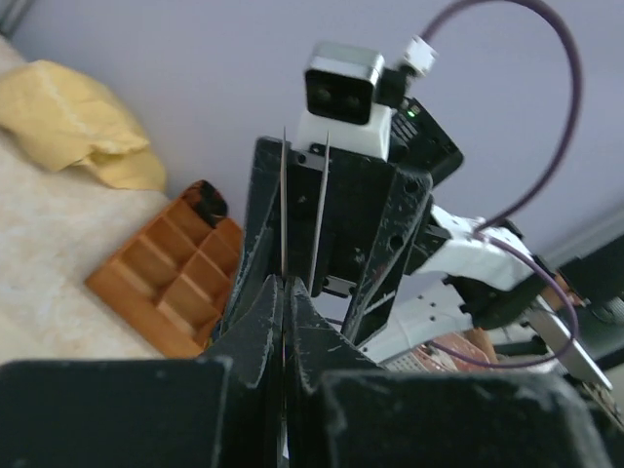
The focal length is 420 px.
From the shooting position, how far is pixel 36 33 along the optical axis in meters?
0.755

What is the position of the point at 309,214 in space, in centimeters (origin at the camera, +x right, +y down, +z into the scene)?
(-0.2, -1.3, 27.7)

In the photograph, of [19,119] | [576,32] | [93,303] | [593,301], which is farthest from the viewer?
[593,301]

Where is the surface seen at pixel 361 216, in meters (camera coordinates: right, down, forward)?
(0.031, -0.011, 0.271)

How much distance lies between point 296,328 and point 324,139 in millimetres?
195

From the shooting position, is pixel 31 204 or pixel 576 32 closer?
pixel 31 204

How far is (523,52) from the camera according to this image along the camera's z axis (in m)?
0.731

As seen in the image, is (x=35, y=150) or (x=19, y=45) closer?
(x=35, y=150)

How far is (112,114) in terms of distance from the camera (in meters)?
0.689

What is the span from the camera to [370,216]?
0.270m

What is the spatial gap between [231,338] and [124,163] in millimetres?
720

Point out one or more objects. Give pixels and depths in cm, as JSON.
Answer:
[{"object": "tweezers", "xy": [284, 195], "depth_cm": 25.5}]

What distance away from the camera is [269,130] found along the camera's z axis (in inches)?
32.04

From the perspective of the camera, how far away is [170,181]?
86.3 centimetres

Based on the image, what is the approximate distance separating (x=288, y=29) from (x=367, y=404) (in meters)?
0.799

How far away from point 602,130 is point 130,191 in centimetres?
84.8

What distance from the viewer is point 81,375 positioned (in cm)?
3.2

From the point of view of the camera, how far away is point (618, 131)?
78.1 cm
